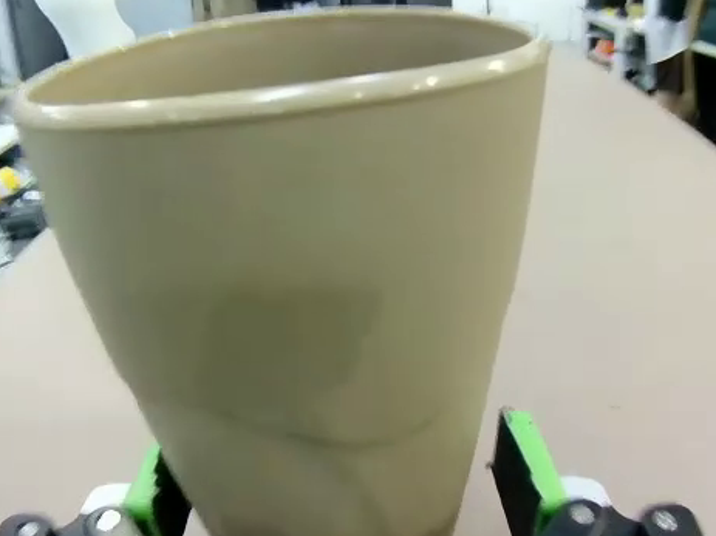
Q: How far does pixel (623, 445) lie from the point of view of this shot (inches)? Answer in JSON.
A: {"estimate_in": 7.8}
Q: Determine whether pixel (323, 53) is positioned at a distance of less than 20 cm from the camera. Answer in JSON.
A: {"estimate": true}
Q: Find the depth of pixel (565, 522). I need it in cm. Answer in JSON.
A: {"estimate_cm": 8.7}
